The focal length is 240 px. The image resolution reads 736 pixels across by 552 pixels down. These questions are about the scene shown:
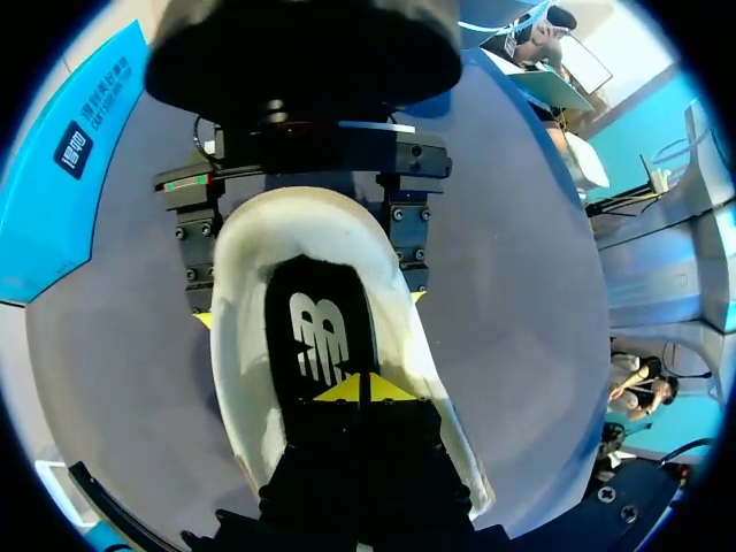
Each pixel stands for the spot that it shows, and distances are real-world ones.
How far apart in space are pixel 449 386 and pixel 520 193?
8.46 inches

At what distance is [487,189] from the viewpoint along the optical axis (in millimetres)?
209

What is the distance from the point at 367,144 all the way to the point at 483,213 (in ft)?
0.53

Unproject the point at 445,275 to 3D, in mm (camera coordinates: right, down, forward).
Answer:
(63, -5, 184)

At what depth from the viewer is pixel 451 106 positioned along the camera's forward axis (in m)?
0.22

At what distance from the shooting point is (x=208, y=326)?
100 millimetres

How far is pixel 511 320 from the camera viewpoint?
191 millimetres

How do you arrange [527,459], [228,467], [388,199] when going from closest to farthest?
1. [388,199]
2. [228,467]
3. [527,459]

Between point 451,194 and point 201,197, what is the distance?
0.628 feet

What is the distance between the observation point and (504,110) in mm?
247

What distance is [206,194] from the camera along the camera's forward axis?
0.262 feet

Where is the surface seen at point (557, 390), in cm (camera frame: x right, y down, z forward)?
(21.8, 12.5, 19.3)

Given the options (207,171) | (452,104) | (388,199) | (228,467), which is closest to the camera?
(207,171)

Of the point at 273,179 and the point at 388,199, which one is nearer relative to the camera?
the point at 388,199

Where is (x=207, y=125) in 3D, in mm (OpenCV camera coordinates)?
(-159, -156, 168)

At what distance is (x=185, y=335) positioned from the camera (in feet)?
0.46

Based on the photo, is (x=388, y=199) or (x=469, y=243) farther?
(x=469, y=243)

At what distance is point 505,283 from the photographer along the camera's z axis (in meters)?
0.20

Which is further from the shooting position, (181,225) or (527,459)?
(527,459)

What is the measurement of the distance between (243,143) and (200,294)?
69 mm

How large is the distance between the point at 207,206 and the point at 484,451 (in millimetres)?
276

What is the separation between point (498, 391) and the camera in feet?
0.59

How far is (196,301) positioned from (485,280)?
0.679ft
